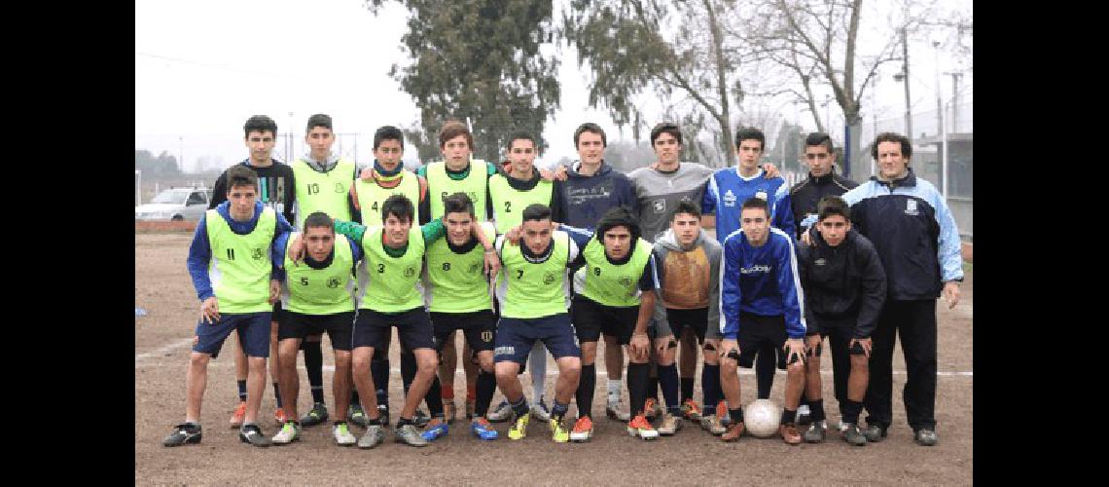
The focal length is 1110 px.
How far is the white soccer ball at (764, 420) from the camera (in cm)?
684.8
